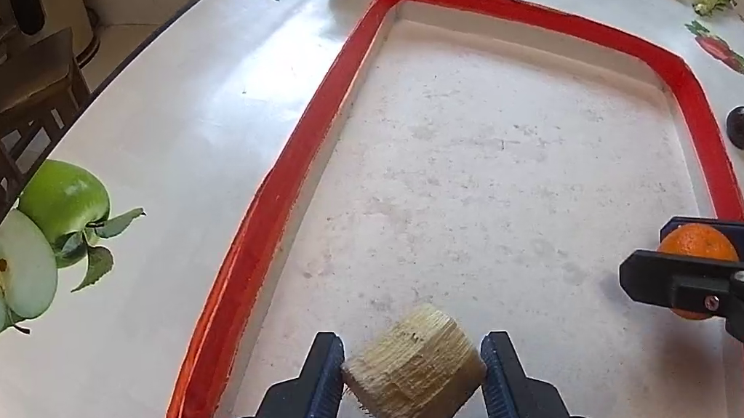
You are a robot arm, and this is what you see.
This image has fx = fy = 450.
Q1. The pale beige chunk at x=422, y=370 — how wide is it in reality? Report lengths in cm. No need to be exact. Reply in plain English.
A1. That'd be about 3 centimetres.

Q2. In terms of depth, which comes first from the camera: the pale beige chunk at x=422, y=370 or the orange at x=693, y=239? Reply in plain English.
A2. the pale beige chunk

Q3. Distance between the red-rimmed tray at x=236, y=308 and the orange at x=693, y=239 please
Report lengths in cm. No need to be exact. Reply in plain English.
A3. I get 16 centimetres.

